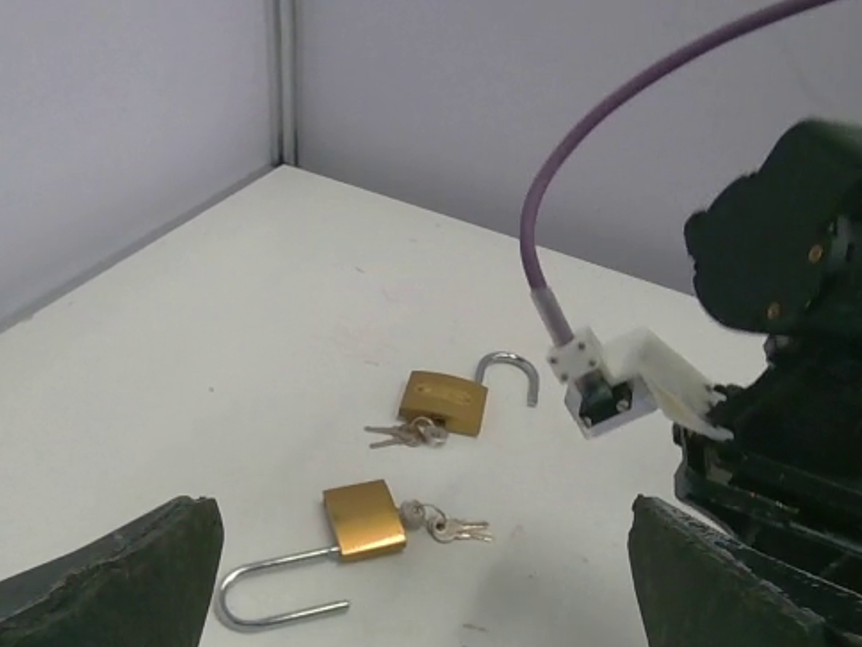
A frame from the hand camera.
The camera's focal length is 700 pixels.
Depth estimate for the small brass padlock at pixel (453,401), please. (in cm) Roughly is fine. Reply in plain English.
Maybe 57cm.
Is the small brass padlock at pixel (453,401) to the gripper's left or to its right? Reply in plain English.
Right, I think.
